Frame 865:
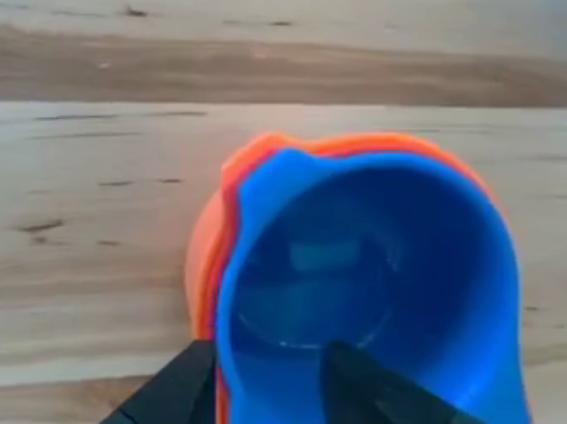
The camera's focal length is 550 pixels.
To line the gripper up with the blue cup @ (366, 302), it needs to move 3 cm to the right.
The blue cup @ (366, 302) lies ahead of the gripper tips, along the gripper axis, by 7 cm.
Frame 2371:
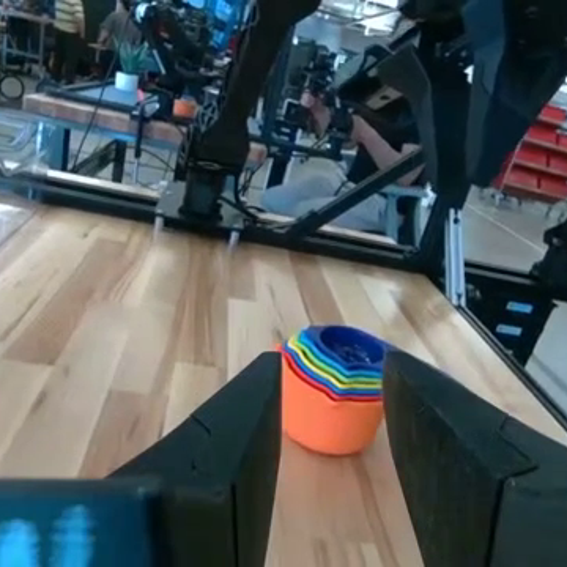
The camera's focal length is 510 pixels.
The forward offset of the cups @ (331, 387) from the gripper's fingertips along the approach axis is 20 cm.
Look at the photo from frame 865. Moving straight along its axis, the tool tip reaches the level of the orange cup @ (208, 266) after 2 cm.
